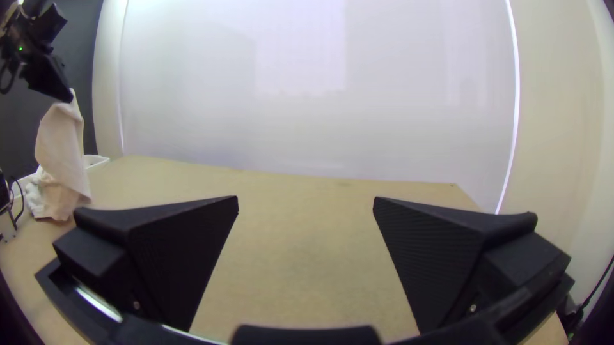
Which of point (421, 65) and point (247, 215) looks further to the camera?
point (421, 65)

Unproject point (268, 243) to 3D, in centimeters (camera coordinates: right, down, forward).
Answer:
(-5.6, 14.3, 29.7)

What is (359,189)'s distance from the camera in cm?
48.9

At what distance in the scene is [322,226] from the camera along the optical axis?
1.136 feet

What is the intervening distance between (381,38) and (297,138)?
0.408m

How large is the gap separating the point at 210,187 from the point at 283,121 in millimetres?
318

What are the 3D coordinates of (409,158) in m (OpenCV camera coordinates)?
(0.314, 0.036, 0.624)

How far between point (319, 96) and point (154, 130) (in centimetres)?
79.2

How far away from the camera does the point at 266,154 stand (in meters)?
0.736

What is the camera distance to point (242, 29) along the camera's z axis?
66.1 cm

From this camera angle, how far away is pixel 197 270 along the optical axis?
0.064 m

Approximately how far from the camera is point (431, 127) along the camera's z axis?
1.935 ft

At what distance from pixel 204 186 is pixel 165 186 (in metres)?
0.113

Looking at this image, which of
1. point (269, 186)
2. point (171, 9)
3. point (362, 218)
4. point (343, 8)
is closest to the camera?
point (362, 218)

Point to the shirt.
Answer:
(61,144)

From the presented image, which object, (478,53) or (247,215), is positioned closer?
(247,215)

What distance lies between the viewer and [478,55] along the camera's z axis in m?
0.497

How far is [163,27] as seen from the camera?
737mm
